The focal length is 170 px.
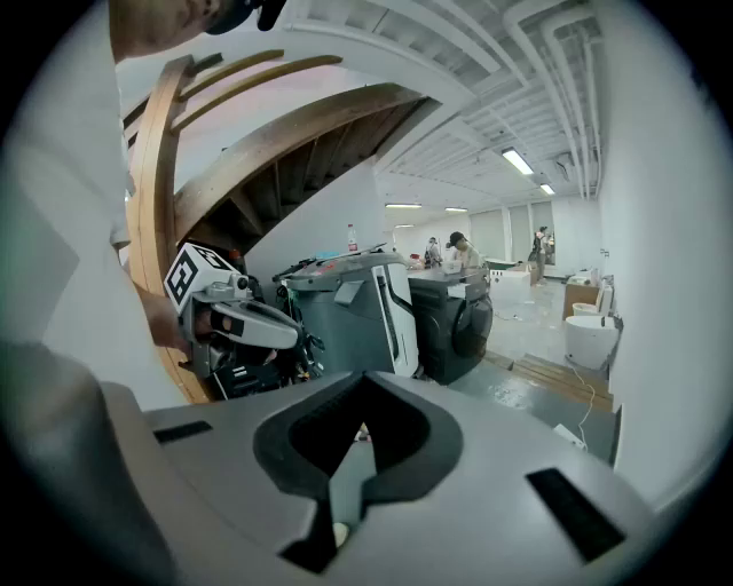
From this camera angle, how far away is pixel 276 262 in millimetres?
1795

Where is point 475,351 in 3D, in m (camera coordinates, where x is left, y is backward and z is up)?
(-0.907, -1.265, -0.526)

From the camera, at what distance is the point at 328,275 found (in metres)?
0.728

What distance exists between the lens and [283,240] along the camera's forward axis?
5.890 ft

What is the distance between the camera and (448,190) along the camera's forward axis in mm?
4212

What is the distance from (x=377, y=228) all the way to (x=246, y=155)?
77.75 inches

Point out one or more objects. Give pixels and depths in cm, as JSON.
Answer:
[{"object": "washing machine", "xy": [460, 322], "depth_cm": 107.3}]

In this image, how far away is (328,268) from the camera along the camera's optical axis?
79.1cm

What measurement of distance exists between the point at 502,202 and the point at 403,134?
4.949 m

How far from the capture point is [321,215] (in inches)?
77.32

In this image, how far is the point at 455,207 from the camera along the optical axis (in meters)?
5.298

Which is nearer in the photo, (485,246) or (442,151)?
(442,151)

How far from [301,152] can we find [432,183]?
3891 mm

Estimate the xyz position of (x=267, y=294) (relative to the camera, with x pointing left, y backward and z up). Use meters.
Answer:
(1.135, -1.789, -0.059)

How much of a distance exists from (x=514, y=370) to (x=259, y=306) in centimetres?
197.3

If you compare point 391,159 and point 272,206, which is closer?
point 272,206

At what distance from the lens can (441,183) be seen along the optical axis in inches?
146.62

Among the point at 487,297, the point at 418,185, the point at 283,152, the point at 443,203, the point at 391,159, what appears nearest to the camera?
the point at 283,152
